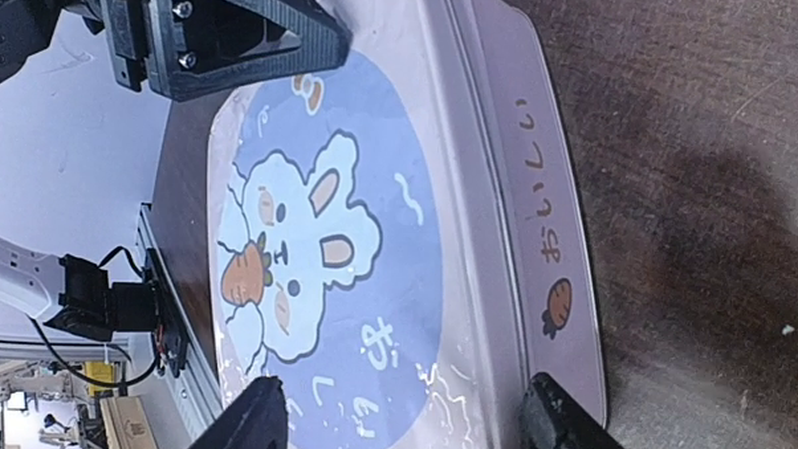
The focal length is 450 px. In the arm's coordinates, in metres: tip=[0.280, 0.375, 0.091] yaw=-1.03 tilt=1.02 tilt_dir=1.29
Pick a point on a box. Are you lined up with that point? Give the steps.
Box: at (400, 264)
Going straight down, the gripper lands at: (448, 386)
Gap right in the picture ≈ -0.017 m
Gap up in the picture ≈ 0.032 m
Picture right, in the arm's axes = (cos(yaw), sin(yaw)) = (cos(-1.03), sin(-1.03)) = (0.515, -0.857)
Picture up, in the arm's axes = (-sin(yaw), cos(yaw)) = (0.857, 0.515)
Move = gap right × picture right + gap up × picture up = -0.017 × (0.515, -0.857) + 0.032 × (0.857, 0.515) = (0.019, 0.031) m
New position = tip + move = (0.280, 0.375) + (0.019, 0.031) = (0.299, 0.406) m
Length of the move = √(0.019² + 0.031²) = 0.036 m
Lined up (within 0.02 m)? 0.036 ≥ 0.02, so no
